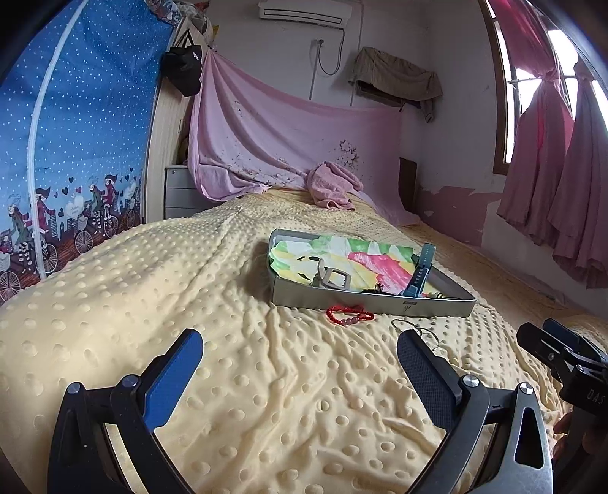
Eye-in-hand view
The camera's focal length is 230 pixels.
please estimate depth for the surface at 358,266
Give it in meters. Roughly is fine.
0.45 m

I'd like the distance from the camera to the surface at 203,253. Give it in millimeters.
339 mm

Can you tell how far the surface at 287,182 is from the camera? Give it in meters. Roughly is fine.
1.36 m

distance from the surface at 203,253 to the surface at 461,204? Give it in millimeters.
1590 mm

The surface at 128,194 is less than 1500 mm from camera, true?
yes

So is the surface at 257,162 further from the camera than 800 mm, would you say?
yes

